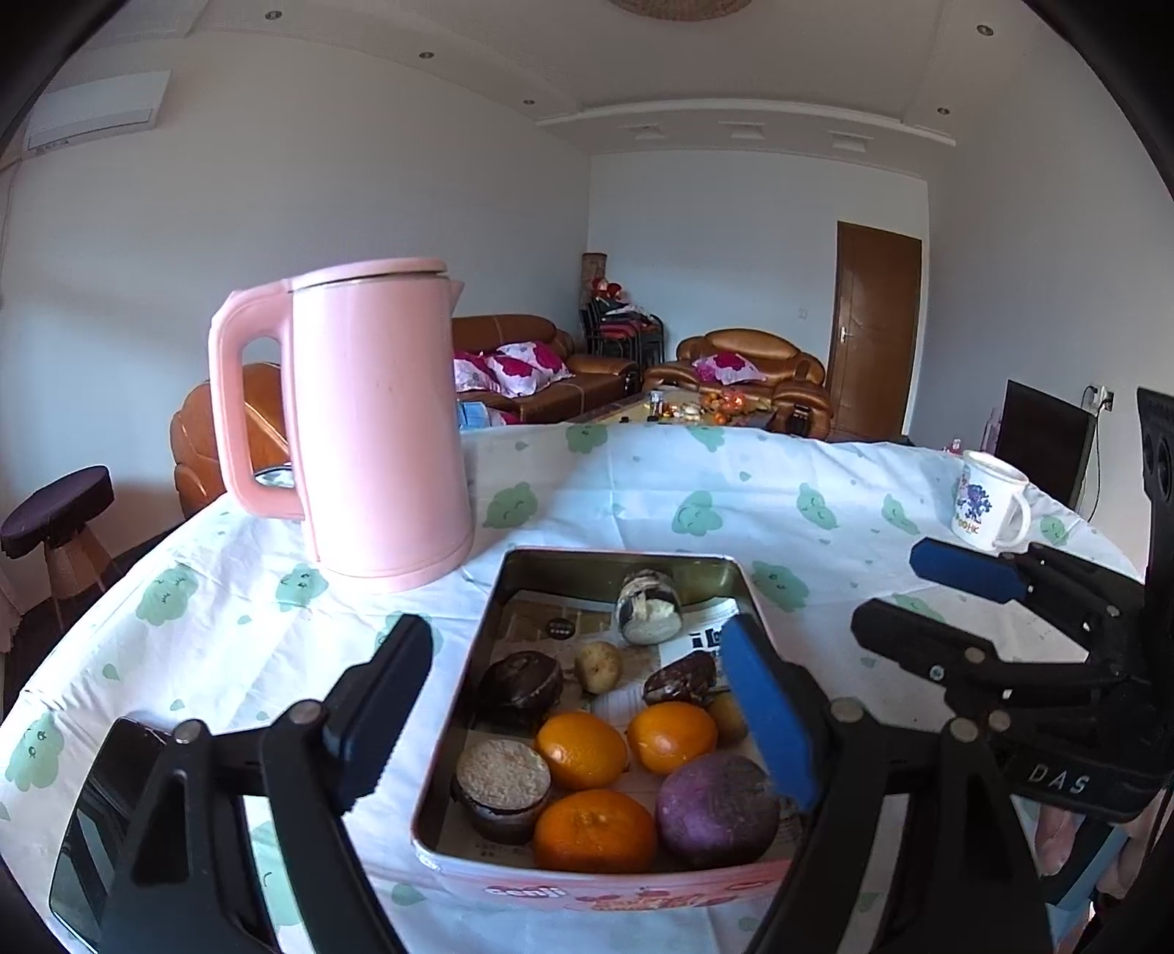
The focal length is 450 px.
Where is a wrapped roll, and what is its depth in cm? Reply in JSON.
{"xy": [646, 609], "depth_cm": 24.3}
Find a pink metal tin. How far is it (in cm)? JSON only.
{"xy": [481, 646], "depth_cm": 21.0}
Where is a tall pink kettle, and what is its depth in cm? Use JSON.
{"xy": [374, 418], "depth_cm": 26.3}
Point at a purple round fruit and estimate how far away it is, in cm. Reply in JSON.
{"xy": [715, 807], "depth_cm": 12.2}
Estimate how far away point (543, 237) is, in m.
3.621
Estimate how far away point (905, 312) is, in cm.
306.4
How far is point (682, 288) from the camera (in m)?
4.002
